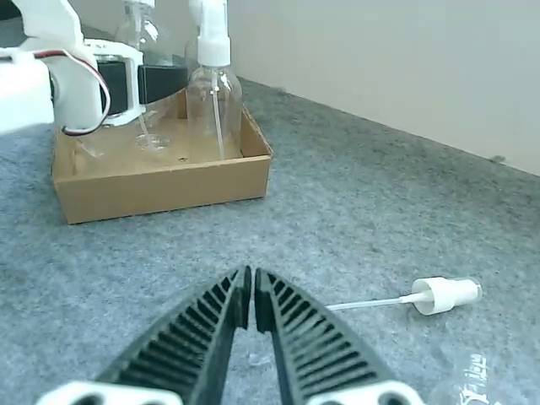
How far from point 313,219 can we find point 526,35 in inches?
10.26

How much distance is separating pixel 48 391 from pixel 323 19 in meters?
0.416

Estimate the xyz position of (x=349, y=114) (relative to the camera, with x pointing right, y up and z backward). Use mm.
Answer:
(86, 109, -466)

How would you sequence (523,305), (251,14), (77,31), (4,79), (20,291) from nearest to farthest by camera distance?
(4,79)
(77,31)
(20,291)
(523,305)
(251,14)

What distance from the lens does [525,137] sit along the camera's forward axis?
388 mm

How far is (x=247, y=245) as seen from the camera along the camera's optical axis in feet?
0.914

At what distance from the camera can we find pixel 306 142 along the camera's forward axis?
403 millimetres

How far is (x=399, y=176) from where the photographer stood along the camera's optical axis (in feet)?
1.216

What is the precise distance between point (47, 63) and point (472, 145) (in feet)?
1.308

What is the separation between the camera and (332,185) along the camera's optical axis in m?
0.348

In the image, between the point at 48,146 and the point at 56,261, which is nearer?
the point at 56,261

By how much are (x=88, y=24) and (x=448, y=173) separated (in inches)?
22.89

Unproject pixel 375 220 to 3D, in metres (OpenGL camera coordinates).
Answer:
(0.080, -0.015, -0.316)

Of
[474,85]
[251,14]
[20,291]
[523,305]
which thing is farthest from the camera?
[251,14]

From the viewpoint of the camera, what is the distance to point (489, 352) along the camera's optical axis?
23.3cm

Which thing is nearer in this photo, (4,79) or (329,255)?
(4,79)

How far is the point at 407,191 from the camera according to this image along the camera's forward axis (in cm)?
35.3

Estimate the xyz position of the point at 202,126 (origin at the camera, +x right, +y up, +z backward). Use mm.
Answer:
(-59, 59, -292)

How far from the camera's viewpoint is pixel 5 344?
0.666 feet

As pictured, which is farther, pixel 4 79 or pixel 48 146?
pixel 48 146

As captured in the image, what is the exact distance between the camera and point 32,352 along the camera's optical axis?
0.202m

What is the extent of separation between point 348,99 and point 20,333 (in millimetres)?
391

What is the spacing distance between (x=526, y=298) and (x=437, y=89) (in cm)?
23.3
